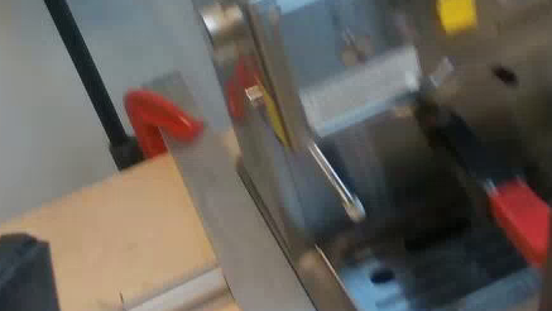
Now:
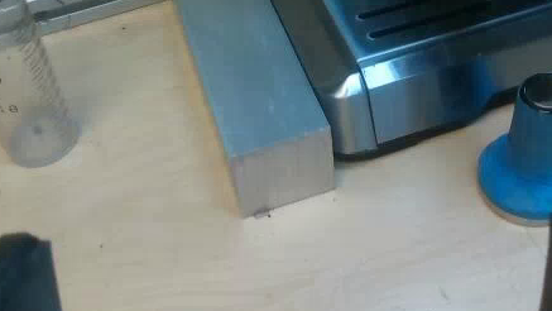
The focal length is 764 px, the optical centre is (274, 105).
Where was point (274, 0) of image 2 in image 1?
[313, 299]
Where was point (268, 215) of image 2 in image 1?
out of view
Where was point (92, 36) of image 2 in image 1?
out of view
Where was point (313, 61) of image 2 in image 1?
out of view
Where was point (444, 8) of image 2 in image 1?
[437, 291]
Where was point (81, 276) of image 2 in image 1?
out of view
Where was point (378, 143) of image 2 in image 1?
out of view
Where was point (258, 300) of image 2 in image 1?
out of view
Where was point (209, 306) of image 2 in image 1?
out of view
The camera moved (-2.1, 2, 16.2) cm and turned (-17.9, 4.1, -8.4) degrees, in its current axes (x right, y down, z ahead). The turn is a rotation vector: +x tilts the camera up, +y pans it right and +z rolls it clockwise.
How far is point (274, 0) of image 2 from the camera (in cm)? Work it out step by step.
In image 1: (313, 299)
Lens distortion: small
With the camera's turn undone = (313, 299) rotated by (17.9, -4.1, 8.4) degrees = (247, 56)
Shift in y = 56 - 0 = 56 px
Pixels from centre = 56 - 105 = -49 px
Depth = (focal length × move down - pixels from centre × move ahead) / shift = (764 × 2 - (-49) × 16.2) / 56 = (1528 - (-793.8)) / 56 = 2321.8 / 56 = 41.5 cm
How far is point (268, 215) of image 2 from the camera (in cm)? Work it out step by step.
In image 1: out of view, so can't triangulate
Depth by eye ≈ 38.7 cm
